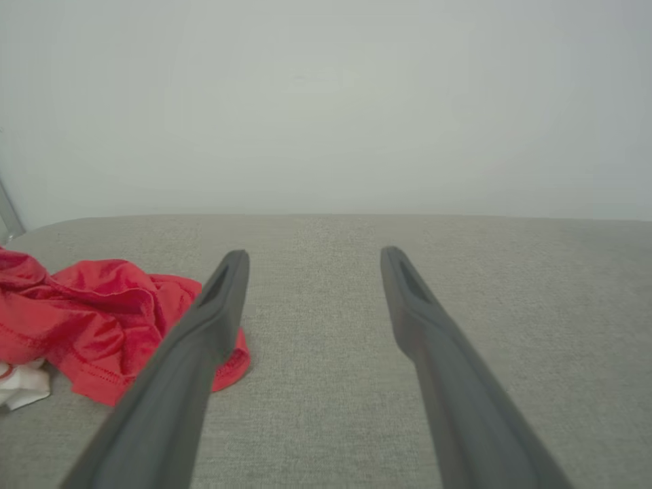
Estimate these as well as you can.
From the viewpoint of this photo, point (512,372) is 23.6 cm away.
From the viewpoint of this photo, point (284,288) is 30.9 cm away.
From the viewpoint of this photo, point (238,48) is 49.5 cm away.
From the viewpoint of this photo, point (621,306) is 29.6 cm away.
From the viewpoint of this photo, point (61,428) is 19.8 cm away.
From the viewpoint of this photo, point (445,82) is 52.7 cm away.
